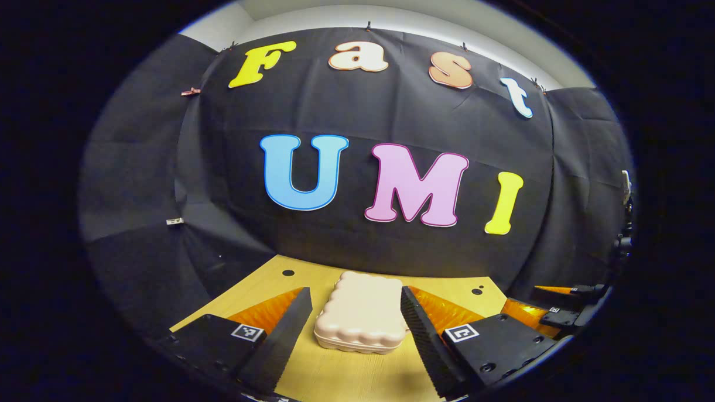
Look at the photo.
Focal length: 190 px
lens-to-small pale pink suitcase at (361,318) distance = 14.7 in
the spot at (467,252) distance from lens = 27.7 in
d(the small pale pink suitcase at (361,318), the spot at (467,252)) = 23.0 in
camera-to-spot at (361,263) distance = 31.2 in
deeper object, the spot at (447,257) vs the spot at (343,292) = the spot at (447,257)
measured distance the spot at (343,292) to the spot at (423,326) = 17.9 in
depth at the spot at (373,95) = 23.4 in
